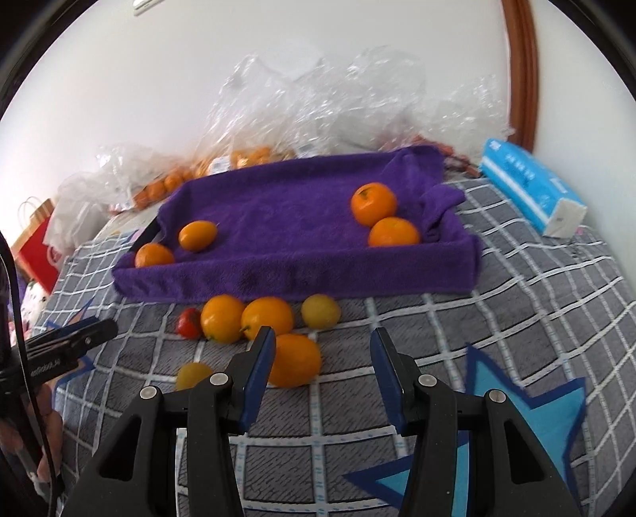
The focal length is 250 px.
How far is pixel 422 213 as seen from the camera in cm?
21.8

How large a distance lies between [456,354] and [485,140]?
16.92 inches

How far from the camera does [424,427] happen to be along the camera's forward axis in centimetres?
5.5

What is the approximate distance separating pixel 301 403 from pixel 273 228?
17.5 cm

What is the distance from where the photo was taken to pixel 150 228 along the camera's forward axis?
242 millimetres

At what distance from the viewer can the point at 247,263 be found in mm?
164

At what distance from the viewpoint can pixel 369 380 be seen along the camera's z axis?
0.129 meters

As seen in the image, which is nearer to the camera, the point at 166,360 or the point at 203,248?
the point at 166,360

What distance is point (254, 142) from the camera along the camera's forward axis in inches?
14.56

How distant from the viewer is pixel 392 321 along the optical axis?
0.156 meters

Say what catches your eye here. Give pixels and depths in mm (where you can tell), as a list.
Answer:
- small red tomato (189,322): 153 mm
- purple towel (278,274): 166 mm
- red paper bag (40,247)
- yellow fruit (320,310): 153 mm
- blue tissue pack (533,186)

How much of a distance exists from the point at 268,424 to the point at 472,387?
119 millimetres

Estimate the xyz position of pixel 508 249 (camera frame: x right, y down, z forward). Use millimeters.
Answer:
(177, -20, 184)

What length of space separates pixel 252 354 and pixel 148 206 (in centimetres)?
45.2

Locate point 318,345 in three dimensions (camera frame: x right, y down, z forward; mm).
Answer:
(-3, 48, 152)

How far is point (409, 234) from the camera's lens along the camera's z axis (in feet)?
0.571

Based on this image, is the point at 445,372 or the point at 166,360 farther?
the point at 166,360

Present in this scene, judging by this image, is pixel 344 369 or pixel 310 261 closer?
pixel 344 369
